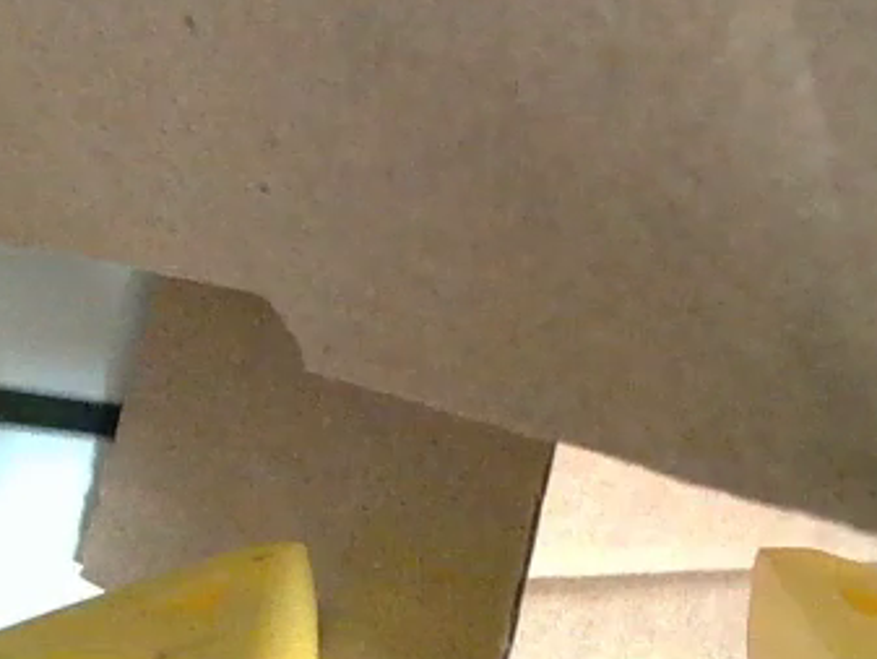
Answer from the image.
* **the cardboard at pixel (240,449) range from camera:** 103 mm
* **the cardboard at pixel (240,449) left-right relation to gripper:** left
